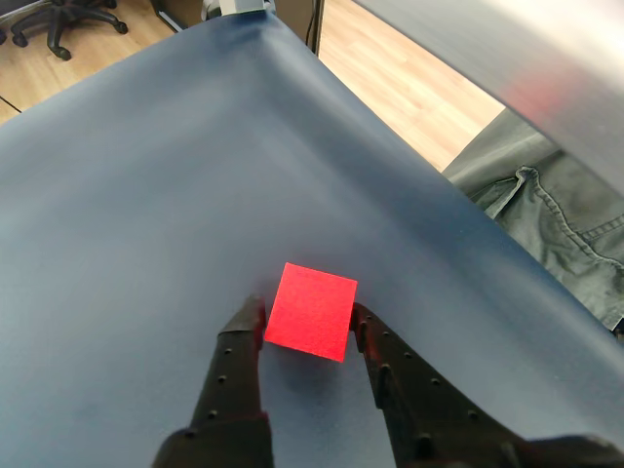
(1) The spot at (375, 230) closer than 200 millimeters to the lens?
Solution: Yes
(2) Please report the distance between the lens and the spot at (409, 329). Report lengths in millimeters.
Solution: That's 134 millimeters.
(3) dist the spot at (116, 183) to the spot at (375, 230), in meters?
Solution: They're about 0.165 meters apart.
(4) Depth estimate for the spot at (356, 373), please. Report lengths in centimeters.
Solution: Close to 12.7 centimeters.
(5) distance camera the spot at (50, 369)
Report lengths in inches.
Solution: 4.7 inches.
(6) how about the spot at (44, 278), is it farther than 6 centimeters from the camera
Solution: Yes
